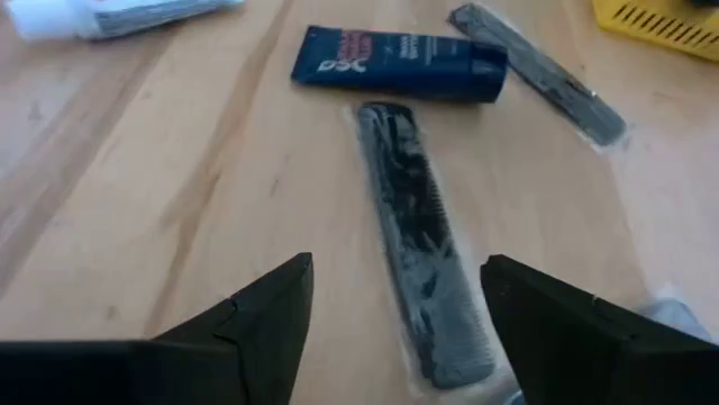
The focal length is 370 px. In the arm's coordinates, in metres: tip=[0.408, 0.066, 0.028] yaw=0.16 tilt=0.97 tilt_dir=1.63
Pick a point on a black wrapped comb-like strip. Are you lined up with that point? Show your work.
Black wrapped comb-like strip: at (415, 269)
Spot straight below the gripper: (377, 302)
Offset right in the image ≈ 0.015 m
Offset up in the image ≈ 0.013 m
Image right, in the arm's axes = (cos(yaw), sin(yaw)) = (cos(0.16), sin(0.16)) = (0.987, 0.159)
Image up, in the arm's axes = (-sin(yaw), cos(yaw)) = (-0.159, 0.987)
Move = offset right × image right + offset up × image up = 0.015 × (0.987, 0.159) + 0.013 × (-0.159, 0.987) = (0.013, 0.015) m
New position = tip + move = (0.408, 0.066) + (0.013, 0.015) = (0.421, 0.081) m
Distance to move = √(0.013² + 0.015²) = 0.01985 m
Lined up (within 0.02 m)? 0.01985 < 0.02, so yes
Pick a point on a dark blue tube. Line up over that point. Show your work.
Dark blue tube: at (392, 63)
Spot straight below the gripper: (377, 302)
Offset right in the image ≈ 0.004 m
Offset up in the image ≈ 0.108 m
Image right, in the arm's axes = (cos(yaw), sin(yaw)) = (cos(0.16), sin(0.16)) = (0.987, 0.159)
Image up, in the arm's axes = (-sin(yaw), cos(yaw)) = (-0.159, 0.987)
Move = offset right × image right + offset up × image up = 0.004 × (0.987, 0.159) + 0.108 × (-0.159, 0.987) = (-0.013, 0.107) m
New position = tip + move = (0.408, 0.066) + (-0.013, 0.107) = (0.395, 0.173) m
Distance to move = √((-0.013)² + 0.107²) = 0.108 m
Lined up before moving (within 0.02 m)? 0.108 ≥ 0.02, so no
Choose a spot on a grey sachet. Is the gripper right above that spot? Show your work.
Grey sachet: at (539, 73)
Spot straight below the gripper: (377, 302)
Offset right in the image ≈ 0.102 m
Offset up in the image ≈ 0.146 m
Image right, in the arm's axes = (cos(yaw), sin(yaw)) = (cos(0.16), sin(0.16)) = (0.987, 0.159)
Image up, in the arm's axes = (-sin(yaw), cos(yaw)) = (-0.159, 0.987)
Move = offset right × image right + offset up × image up = 0.102 × (0.987, 0.159) + 0.146 × (-0.159, 0.987) = (0.077, 0.160) m
New position = tip + move = (0.408, 0.066) + (0.077, 0.160) = (0.485, 0.226) m
Distance to move = √(0.077² + 0.160²) = 0.178 m
Lined up (within 0.02 m)? 0.178 ≥ 0.02, so no
